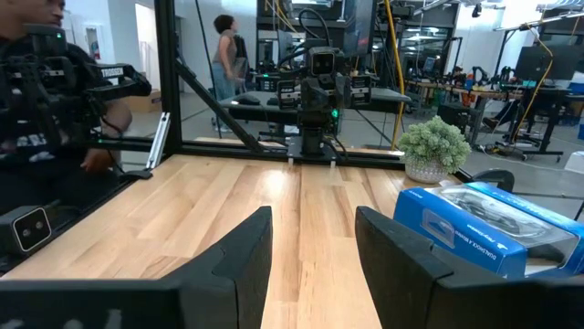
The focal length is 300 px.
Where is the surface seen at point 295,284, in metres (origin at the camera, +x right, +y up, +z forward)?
(0.006, -0.139, 0.346)

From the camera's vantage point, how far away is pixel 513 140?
13.560 feet

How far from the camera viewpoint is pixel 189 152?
768 millimetres

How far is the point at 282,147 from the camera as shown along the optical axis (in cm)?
80.7

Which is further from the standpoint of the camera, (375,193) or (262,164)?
(262,164)

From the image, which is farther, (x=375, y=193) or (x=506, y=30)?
(x=506, y=30)

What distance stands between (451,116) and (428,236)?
4911 mm

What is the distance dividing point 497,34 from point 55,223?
6169 millimetres

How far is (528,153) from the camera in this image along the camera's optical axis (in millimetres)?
4025

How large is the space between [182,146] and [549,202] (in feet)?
10.94

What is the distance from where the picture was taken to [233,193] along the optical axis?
0.57 m

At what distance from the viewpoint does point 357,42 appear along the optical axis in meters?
1.09

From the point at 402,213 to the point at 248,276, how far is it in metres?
0.43

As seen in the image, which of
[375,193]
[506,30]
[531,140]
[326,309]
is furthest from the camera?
[506,30]

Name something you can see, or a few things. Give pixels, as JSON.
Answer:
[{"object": "person", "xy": [225, 50]}]

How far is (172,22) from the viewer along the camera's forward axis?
67.3 cm

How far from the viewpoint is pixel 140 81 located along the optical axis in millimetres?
848

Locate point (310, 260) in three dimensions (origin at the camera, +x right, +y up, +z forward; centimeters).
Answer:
(2.7, -12.4, 39.0)
